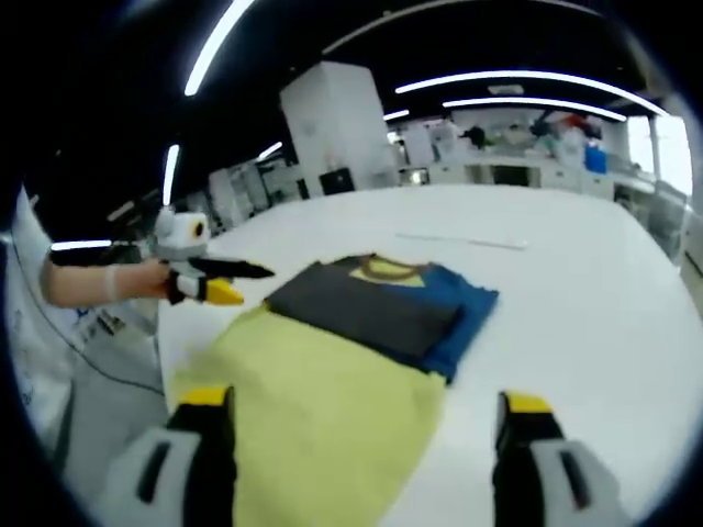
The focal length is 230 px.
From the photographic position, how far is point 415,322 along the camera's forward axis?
263 millimetres

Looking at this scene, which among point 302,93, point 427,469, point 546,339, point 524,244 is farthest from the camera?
point 302,93

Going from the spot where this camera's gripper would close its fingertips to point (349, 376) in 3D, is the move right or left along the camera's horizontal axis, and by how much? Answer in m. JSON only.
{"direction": "left", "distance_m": 0.024}

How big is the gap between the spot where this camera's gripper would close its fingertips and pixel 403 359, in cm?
10.3

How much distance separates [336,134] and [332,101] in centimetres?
46.2

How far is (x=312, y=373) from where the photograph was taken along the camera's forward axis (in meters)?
0.238

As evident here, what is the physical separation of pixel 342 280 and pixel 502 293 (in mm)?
257

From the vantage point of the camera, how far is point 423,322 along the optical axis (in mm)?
260

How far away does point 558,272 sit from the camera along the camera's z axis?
10.39 inches

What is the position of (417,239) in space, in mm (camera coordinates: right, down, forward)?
(121, -96, 483)

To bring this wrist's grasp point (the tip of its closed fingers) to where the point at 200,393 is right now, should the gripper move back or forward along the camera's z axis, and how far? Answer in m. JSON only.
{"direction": "back", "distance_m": 0.048}

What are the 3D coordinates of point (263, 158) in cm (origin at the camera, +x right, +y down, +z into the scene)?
(-267.1, -338.4, 512.4)

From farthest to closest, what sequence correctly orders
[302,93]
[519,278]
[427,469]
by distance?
[302,93] → [519,278] → [427,469]

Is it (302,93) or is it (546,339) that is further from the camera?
(302,93)

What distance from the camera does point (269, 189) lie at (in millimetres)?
5500

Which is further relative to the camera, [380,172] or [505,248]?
[380,172]

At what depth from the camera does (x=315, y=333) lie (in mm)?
297

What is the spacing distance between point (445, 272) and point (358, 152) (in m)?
2.759

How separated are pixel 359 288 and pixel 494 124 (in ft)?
21.621

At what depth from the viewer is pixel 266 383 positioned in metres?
0.237

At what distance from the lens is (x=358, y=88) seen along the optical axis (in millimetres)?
2294

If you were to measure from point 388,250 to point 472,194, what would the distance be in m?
0.504

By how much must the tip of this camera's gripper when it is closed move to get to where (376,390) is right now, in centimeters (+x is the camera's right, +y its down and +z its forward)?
(0.2, 4.6, 7.5)

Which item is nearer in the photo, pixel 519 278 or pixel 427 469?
pixel 427 469

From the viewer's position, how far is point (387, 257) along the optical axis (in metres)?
0.446

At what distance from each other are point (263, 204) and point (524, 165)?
19.333 feet

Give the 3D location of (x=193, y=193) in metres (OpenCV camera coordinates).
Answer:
(-4.107, -2.207, 4.192)
